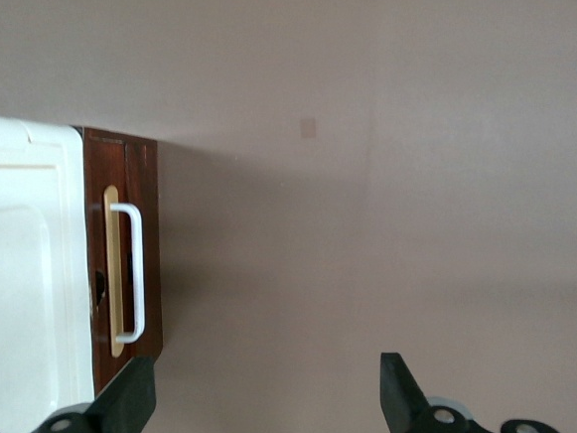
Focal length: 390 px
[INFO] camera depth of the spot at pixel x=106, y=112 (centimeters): 59.1
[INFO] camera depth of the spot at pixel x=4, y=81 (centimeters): 58.7
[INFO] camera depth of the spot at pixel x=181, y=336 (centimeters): 64.0
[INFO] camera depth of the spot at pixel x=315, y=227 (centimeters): 61.0
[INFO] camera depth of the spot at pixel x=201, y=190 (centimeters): 60.5
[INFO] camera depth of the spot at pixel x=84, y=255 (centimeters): 40.0
